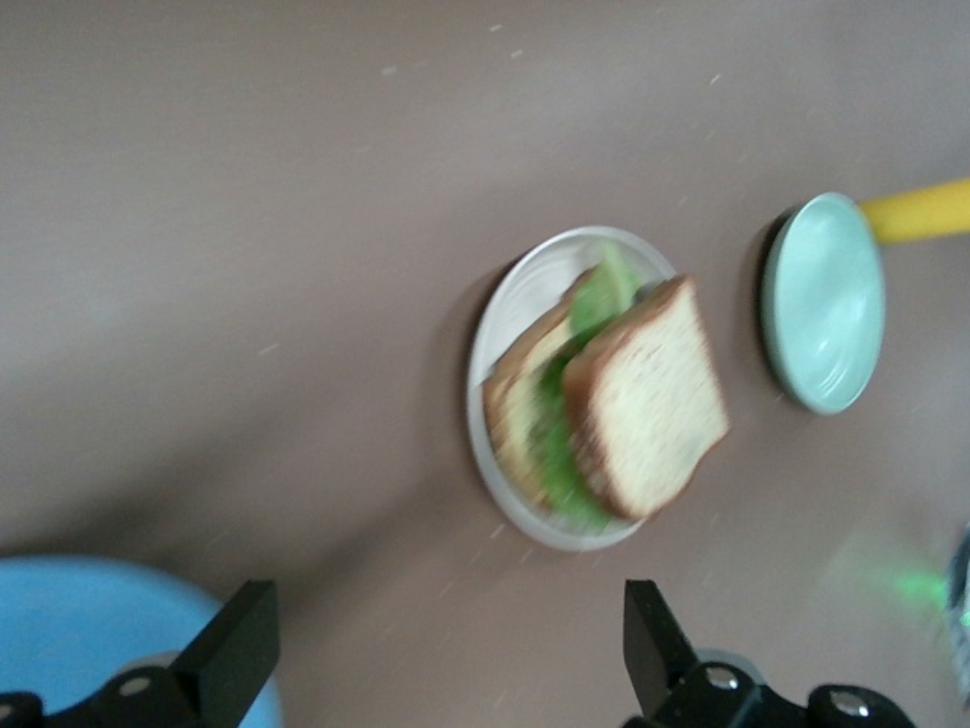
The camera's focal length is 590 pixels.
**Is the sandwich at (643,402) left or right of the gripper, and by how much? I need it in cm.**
Seen from the wrist camera, the sandwich at (643,402) is offset from the fingertips by 9.5 centimetres to the right.

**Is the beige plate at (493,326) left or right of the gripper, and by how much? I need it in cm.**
Seen from the wrist camera, the beige plate at (493,326) is offset from the fingertips by 1.2 centimetres to the right.

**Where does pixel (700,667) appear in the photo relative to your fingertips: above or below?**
In the photo, pixel (700,667) is below the fingertips.

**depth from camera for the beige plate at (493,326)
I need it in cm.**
The distance from the camera to the beige plate at (493,326) comes out to 34.0 centimetres.

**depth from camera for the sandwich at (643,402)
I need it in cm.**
Along the camera's viewing axis, the sandwich at (643,402) is 32.5 centimetres out.

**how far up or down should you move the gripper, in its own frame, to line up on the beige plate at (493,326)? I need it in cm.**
The gripper's vertical error to the beige plate at (493,326), expressed in its own frame, is 7.2 centimetres up.

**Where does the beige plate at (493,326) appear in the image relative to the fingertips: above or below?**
In the image, the beige plate at (493,326) is above the fingertips.

